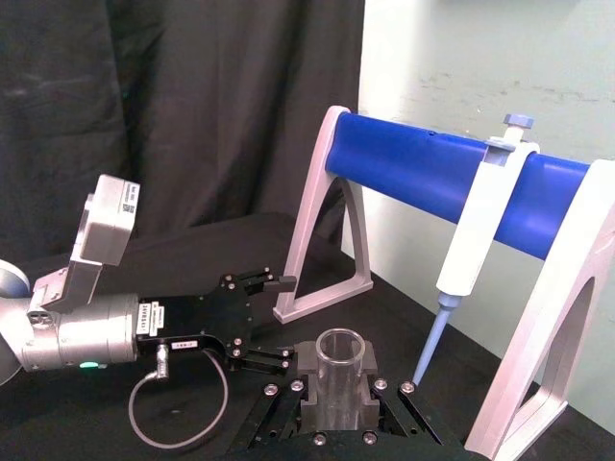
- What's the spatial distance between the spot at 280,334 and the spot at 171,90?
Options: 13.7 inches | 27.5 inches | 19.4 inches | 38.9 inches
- 19.4 inches
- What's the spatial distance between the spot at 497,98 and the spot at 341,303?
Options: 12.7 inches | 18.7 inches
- 18.7 inches
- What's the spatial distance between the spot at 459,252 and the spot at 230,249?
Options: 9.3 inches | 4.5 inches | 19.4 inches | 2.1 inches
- 19.4 inches
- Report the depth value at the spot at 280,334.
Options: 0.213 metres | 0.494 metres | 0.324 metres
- 0.494 metres
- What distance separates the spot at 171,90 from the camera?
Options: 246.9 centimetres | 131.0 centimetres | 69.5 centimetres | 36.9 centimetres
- 69.5 centimetres
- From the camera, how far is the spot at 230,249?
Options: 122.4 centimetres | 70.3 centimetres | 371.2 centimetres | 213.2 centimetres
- 70.3 centimetres
